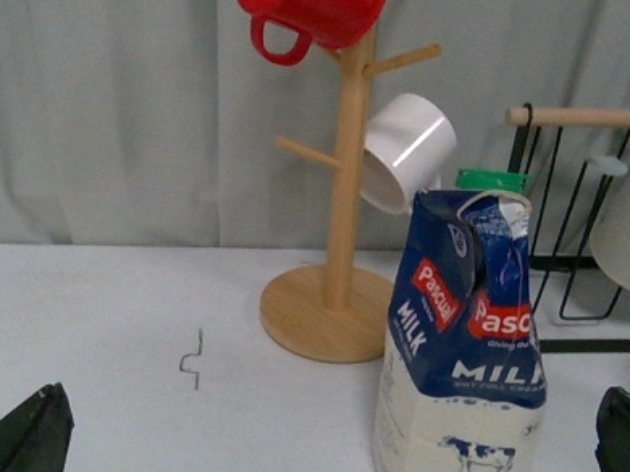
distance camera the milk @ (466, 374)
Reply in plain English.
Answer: The depth is 304 mm.
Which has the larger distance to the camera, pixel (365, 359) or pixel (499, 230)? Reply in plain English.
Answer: Pixel (365, 359), it's more distant.
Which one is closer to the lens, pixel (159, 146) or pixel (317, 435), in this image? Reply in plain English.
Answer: Pixel (317, 435) sits closer.
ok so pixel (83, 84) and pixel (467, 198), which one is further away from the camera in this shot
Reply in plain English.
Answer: Pixel (83, 84), I'd say.
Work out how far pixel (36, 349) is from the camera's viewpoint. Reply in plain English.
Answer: Around 478 mm.
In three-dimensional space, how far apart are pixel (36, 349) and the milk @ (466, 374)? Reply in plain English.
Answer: Estimated: 334 mm.
